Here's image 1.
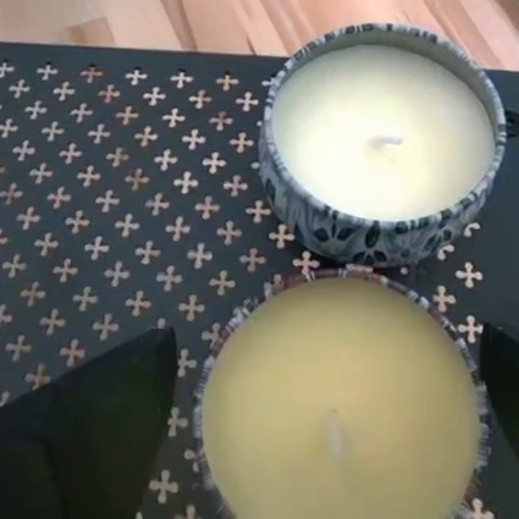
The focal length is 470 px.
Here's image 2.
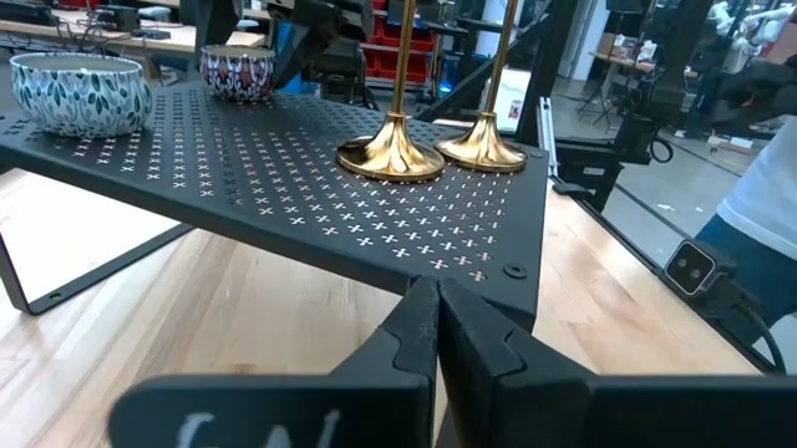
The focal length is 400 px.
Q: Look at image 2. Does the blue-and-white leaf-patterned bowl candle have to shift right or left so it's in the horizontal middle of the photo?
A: right
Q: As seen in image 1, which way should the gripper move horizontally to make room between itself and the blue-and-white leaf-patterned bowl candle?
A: left
